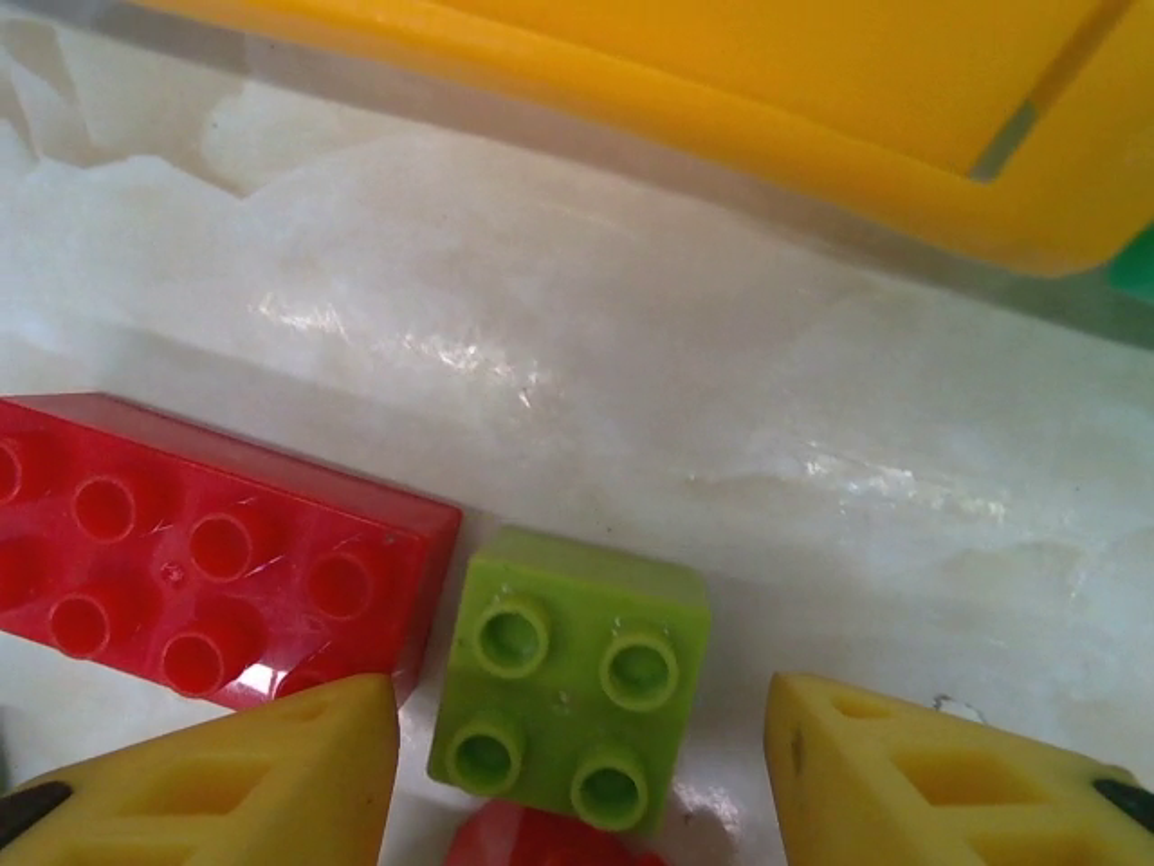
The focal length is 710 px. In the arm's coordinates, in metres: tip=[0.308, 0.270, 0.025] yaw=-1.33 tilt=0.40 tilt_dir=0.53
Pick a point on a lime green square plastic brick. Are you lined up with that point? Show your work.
Lime green square plastic brick: at (568, 675)
Spot straight below the gripper: (582, 708)
Error right in the image ≈ -0.001 m
Error up in the image ≈ 0.006 m
Image right, in the arm's axes = (cos(yaw), sin(yaw)) = (cos(-1.33), sin(-1.33)) = (0.238, -0.971)
Image up, in the arm's axes = (-sin(yaw), cos(yaw)) = (0.971, 0.238)
Move = error right * image right + error up * image up = -0.001 * (0.238, -0.971) + 0.006 * (0.971, 0.238) = (0.006, 0.002) m
Goal = tip + move = (0.308, 0.270) + (0.006, 0.002) = (0.314, 0.272) m
Length of the move = sqrt(0.006^2 + 0.002^2) = 0.006 m
Lined up (within 0.02 m)? 0.006 < 0.02, so yes
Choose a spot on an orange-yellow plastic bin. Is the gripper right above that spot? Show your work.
Orange-yellow plastic bin: at (630, 74)
Spot straight below the gripper: (582, 708)
Error right in the image ≈ 0.007 m
Error up in the image ≈ 0.072 m
Image right, in the arm's axes = (cos(yaw), sin(yaw)) = (cos(-1.33), sin(-1.33)) = (0.238, -0.971)
Image up, in the arm's axes = (-sin(yaw), cos(yaw)) = (0.971, 0.238)
Move = error right * image right + error up * image up = 0.007 * (0.238, -0.971) + 0.072 * (0.971, 0.238) = (0.072, 0.010) m
Goal = tip + move = (0.308, 0.270) + (0.072, 0.010) = (0.380, 0.280) m
Length of the move = sqrt(0.072^2 + 0.010^2) = 0.073 m
Lined up (within 0.02 m)? 0.073 >= 0.02, so no
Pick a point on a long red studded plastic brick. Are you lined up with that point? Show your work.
Long red studded plastic brick: at (199, 551)
Spot straight below the gripper: (582, 708)
Error right in the image ≈ -0.048 m
Error up in the image ≈ 0.021 m
Image right, in the arm's axes = (cos(yaw), sin(yaw)) = (cos(-1.33), sin(-1.33)) = (0.238, -0.971)
Image up, in the arm's axes = (-sin(yaw), cos(yaw)) = (0.971, 0.238)
Move = error right * image right + error up * image up = -0.048 * (0.238, -0.971) + 0.021 * (0.971, 0.238) = (0.009, 0.052) m
Goal = tip + move = (0.308, 0.270) + (0.009, 0.052) = (0.317, 0.322) m
Length of the move = sqrt(0.009^2 + 0.052^2) = 0.053 m
Lined up (within 0.02 m)? 0.053 >= 0.02, so no
